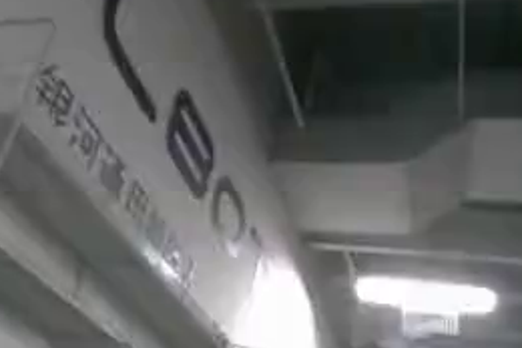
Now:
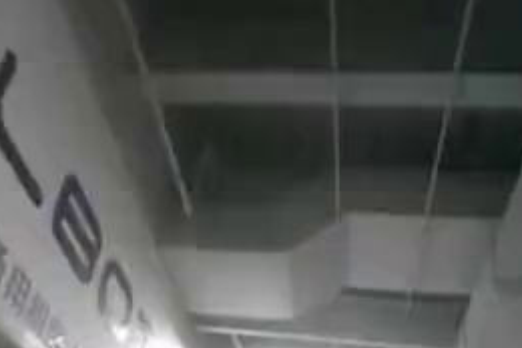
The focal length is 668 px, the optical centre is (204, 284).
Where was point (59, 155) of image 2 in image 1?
[171, 69]
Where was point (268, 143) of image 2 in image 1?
[385, 48]
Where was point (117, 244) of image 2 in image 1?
[229, 159]
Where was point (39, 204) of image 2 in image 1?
[153, 119]
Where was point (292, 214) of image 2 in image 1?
[410, 123]
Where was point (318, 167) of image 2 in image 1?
[439, 71]
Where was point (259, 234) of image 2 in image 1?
[376, 145]
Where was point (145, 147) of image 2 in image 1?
[256, 59]
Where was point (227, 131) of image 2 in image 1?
[342, 38]
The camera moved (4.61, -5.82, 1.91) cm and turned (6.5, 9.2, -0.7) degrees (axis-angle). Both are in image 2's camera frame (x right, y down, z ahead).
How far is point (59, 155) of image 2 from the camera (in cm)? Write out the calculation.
Match in image 1: (171, 69)
Lens distortion: small
Corrected for the turn = (171, 69) rotated by (-6.5, -9.2, 0.7) degrees = (66, 146)
Disparity in y = 146 - 155 = -9 px, too small to triangulate
Estimated depth: about 368.4 cm
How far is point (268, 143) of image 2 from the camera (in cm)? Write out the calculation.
Match in image 1: (385, 48)
Lens distortion: small
Corrected for the turn = (385, 48) rotated by (-6.5, -9.2, 0.7) degrees = (272, 137)
Disparity in y = 137 - 143 = -6 px, too small to triangulate
Estimated depth: about 533.2 cm
